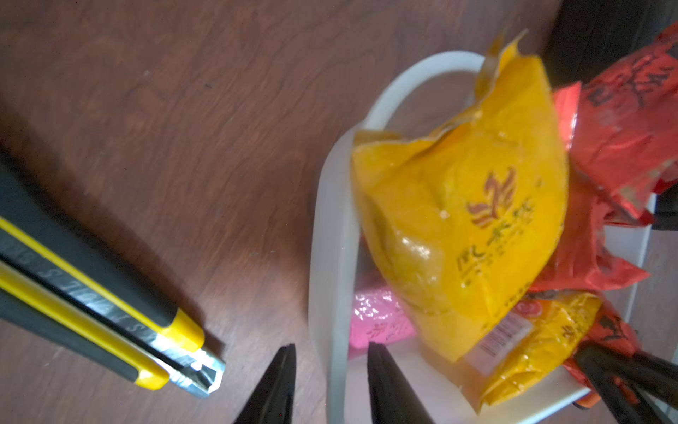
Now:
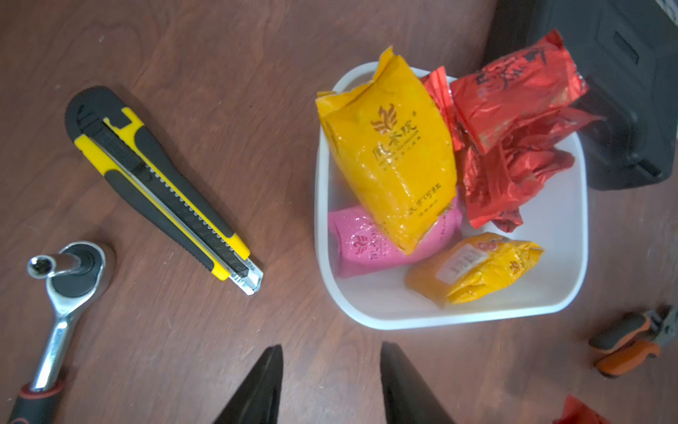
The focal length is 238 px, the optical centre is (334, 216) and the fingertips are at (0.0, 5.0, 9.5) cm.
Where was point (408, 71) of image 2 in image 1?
[541, 93]
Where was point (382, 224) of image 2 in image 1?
[431, 342]
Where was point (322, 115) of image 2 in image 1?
[362, 182]
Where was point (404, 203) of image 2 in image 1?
[479, 320]
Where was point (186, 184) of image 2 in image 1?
[80, 244]
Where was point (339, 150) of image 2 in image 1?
[391, 253]
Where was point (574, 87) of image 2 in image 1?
out of view
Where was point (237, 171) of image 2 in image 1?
[183, 202]
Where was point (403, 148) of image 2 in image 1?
[505, 245]
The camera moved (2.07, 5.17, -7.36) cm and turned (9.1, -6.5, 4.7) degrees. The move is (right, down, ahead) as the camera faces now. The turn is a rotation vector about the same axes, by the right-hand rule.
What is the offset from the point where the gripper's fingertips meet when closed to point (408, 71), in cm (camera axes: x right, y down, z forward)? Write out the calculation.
Match in image 1: (541, 93)
Lens distortion: small
Without the rotation = (541, 93) rotated by (-9.1, 6.5, -4.7) degrees = (565, 110)
Shift in x = 565 − 408 = 157 px
Pixels from centre = 565 − 334 = 231 px
Depth = (focal length × move right − pixels from centre × move ahead) / shift = (238 × 2.07 − 231 × (-7.36)) / 157 = (492.66 − (-1700.16)) / 157 = 2192.82 / 157 = 14.0 cm
Right of the camera ≈ 4.3 cm
Down from the camera ≈ -8.0 cm
Offset = (right, down, depth) − fingertips = (4.3, -8.0, 14.0) − (0.0, 5.0, 9.5) = (4.3, -13.0, 4.5) cm
Would closing now pinch that exact spot? no
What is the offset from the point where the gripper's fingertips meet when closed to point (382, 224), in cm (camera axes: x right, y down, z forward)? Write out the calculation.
Match in image 1: (431, 342)
Lens distortion: small
Without the rotation = (431, 342) rotated by (-9.1, 6.5, -4.7) degrees = (491, 394)
Shift in y = 394 − 224 = 170 px
Pixels from centre = 394 − 216 = 178 px
Depth = (focal length × move down − pixels from centre × move ahead) / shift = (238 × 5.17 − 178 × (-7.36)) / 170 = (1230.46 − (-1310.08)) / 170 = 2540.54 / 170 = 14.9 cm
Right of the camera = (x − centre x) × depth / focal length = (382 − 334) × 14.9 / 238 = 3.0 cm
Down from the camera = (y − centre y) × depth / focal length = (224 − 216) × 14.9 / 238 = 0.5 cm
Offset = (right, down, depth) − fingertips = (3.0, 0.5, 14.9) − (0.0, 5.0, 9.5) = (3.0, -4.5, 5.4) cm
Would closing now pinch that exact spot? no
